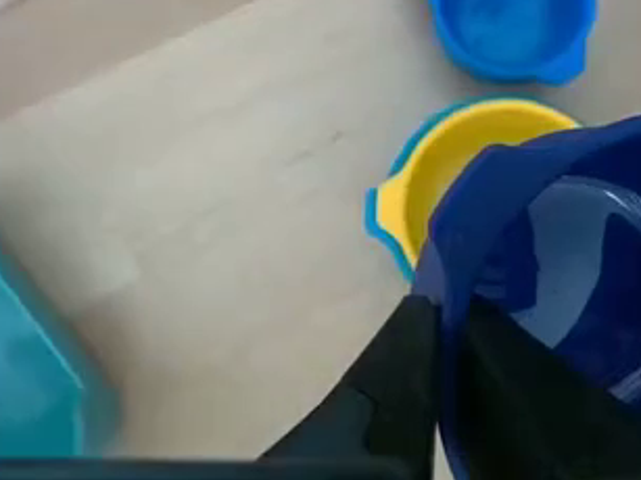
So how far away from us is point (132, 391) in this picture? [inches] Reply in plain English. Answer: In this image, the depth of point (132, 391) is roughly 12.0 inches.
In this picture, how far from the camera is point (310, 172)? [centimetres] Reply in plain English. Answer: Point (310, 172) lies at roughly 30.1 centimetres from the camera.
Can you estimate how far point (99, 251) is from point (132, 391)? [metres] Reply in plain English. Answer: Taking depth into account, point (132, 391) and point (99, 251) are 0.063 metres apart.
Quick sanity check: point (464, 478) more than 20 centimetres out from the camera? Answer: Nope.
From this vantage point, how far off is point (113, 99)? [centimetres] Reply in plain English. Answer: The distance from the camera to point (113, 99) is 31.1 centimetres.
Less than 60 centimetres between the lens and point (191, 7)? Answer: Yep.
